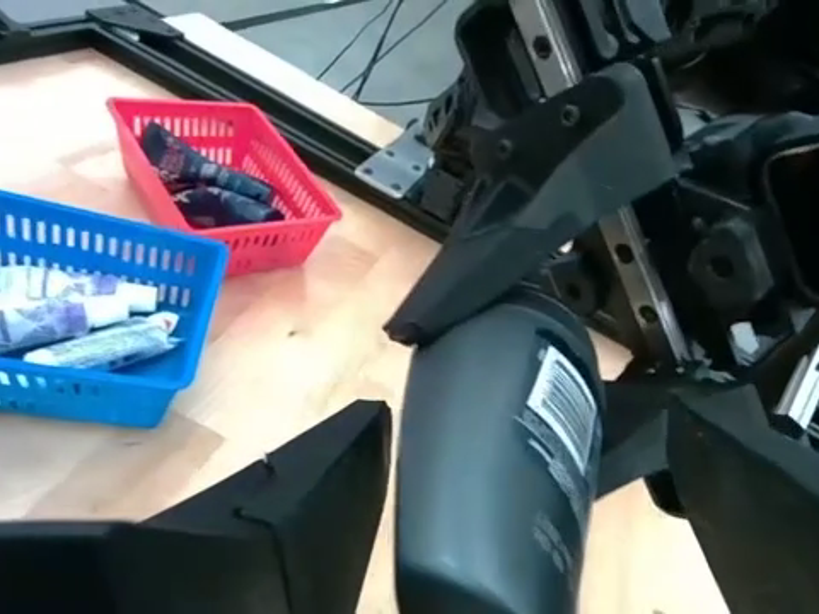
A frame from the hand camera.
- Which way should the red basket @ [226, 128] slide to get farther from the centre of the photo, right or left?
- Left
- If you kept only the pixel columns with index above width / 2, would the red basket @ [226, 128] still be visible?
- No
